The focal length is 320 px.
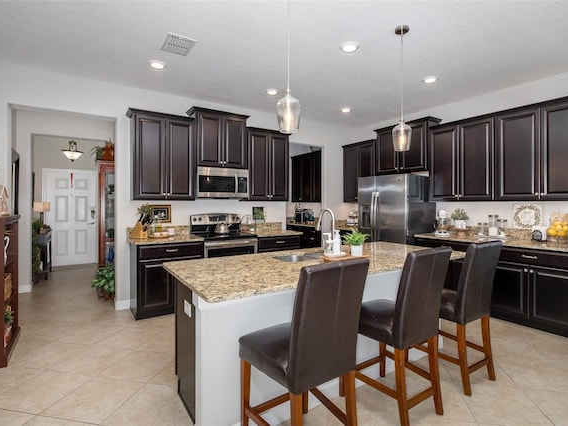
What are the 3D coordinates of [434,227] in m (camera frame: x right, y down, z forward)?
(2.33, 0.22, 4.96)

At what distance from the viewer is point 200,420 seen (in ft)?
5.84

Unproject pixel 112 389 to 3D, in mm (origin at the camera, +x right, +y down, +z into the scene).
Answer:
(-1258, 1295, 2348)

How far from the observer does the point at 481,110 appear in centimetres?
450

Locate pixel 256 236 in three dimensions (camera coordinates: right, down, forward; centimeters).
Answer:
(-39, 33, 450)

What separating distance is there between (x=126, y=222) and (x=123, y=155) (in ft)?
2.85

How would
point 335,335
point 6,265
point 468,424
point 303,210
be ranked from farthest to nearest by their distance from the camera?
point 303,210
point 6,265
point 468,424
point 335,335

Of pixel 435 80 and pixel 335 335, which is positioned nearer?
pixel 335 335

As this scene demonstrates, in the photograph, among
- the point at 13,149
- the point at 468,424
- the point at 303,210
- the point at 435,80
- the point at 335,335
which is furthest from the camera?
the point at 303,210

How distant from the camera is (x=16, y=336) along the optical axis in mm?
3162

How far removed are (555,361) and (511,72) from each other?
9.95 feet

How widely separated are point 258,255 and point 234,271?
0.69 metres

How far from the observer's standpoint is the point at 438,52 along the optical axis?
3.16 m

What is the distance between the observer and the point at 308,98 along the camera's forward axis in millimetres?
4583

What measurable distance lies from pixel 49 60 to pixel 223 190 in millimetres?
2366

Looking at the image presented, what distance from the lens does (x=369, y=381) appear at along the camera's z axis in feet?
6.63

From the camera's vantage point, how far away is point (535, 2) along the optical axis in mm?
2394

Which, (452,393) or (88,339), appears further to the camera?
(88,339)

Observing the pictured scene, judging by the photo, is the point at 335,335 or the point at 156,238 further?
the point at 156,238

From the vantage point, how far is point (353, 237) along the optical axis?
2463 millimetres

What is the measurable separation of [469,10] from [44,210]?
7.08 m

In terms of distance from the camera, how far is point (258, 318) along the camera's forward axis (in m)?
1.92

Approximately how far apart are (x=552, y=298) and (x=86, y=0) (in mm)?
4996
